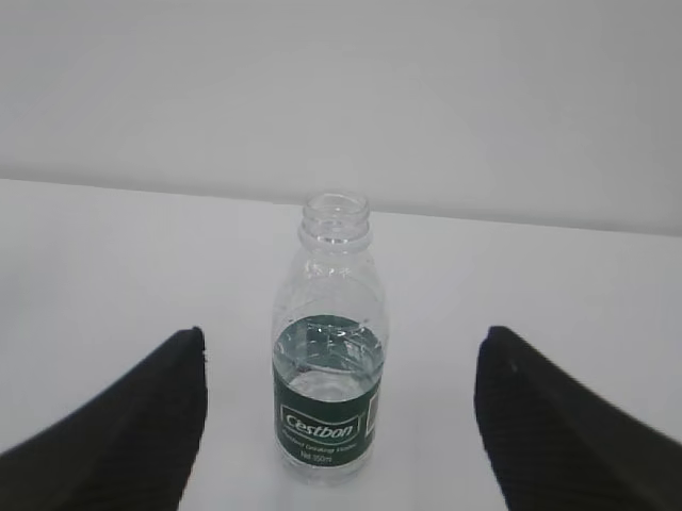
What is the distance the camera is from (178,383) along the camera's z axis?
0.326ft

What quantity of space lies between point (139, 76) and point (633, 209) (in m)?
0.52

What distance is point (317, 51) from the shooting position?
1.573 feet

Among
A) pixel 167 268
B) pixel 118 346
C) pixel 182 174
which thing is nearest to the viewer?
pixel 118 346

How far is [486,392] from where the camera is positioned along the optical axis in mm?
113

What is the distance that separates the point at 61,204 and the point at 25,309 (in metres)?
0.16

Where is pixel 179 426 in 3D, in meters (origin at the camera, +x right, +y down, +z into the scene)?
(-0.031, 0.036, 0.101)

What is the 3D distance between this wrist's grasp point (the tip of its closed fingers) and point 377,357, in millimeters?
141

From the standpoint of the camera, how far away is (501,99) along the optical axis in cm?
49.0

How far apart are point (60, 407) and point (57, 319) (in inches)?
3.42

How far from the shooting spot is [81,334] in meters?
0.39

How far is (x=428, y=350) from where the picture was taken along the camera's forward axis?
0.39 metres

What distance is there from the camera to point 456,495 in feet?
0.97

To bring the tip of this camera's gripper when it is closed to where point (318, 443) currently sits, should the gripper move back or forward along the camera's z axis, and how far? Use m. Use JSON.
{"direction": "forward", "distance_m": 0.150}

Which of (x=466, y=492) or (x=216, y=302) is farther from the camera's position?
(x=216, y=302)

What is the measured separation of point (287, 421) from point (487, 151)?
1.159 ft

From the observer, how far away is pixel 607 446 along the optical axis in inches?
2.83

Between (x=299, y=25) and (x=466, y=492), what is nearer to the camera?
(x=466, y=492)

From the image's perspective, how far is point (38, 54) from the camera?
1.659 feet

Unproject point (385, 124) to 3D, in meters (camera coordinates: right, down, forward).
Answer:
(0.041, -0.111, 0.515)

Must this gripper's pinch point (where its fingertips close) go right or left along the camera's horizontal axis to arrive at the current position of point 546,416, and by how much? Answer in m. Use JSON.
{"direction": "right", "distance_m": 0.034}

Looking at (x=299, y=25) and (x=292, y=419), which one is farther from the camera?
(x=299, y=25)

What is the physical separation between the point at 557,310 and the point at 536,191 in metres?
0.16

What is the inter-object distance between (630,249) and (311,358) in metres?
0.40

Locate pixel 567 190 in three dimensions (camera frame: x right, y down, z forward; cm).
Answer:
(23.0, -4.8, 54.0)

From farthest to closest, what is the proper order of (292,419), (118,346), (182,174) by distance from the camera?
(182,174), (118,346), (292,419)

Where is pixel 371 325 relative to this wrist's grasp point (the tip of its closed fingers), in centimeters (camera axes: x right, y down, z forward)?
(1.4, 1.6, 12.5)
